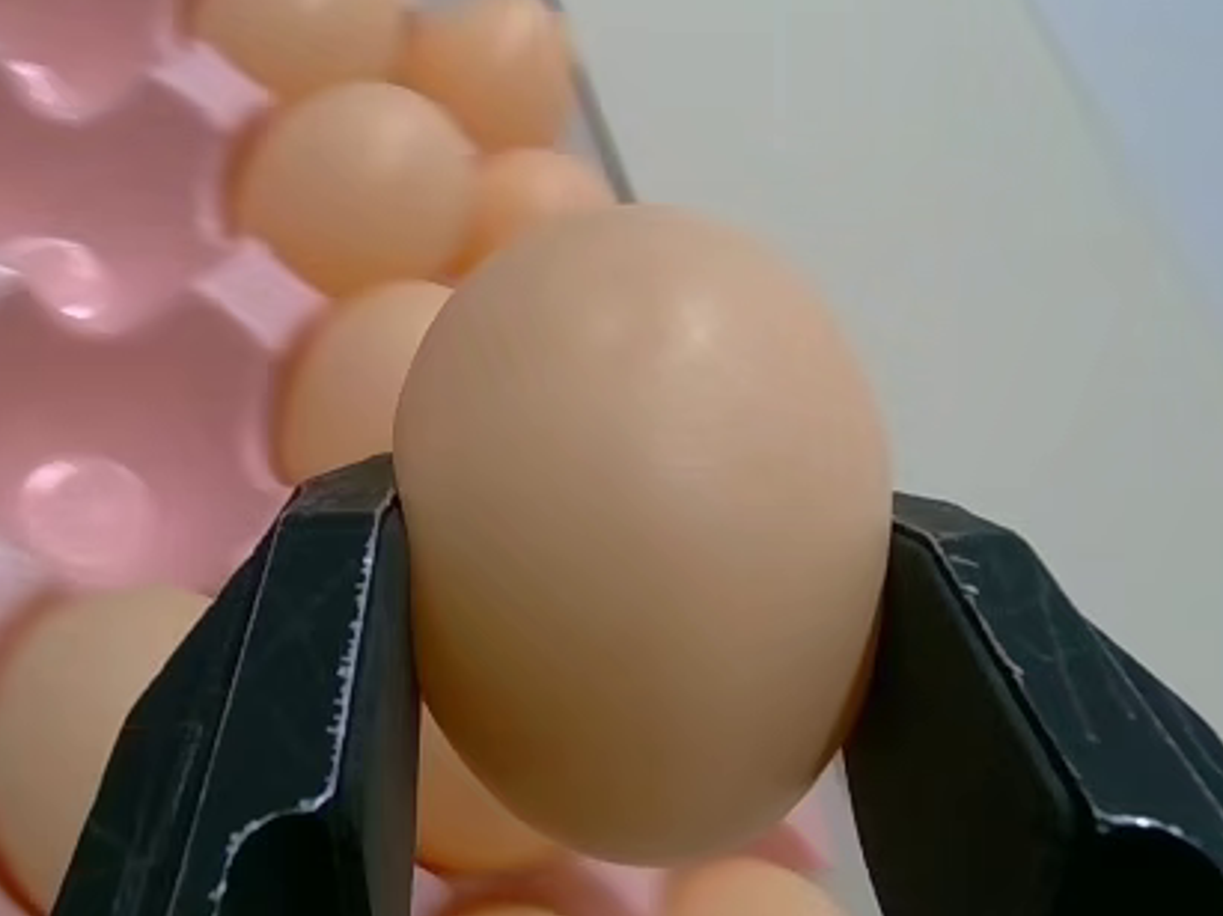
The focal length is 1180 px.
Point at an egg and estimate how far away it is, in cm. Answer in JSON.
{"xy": [644, 468], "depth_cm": 7.9}
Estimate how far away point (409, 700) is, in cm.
8.4
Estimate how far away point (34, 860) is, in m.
0.134
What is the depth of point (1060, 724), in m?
0.065
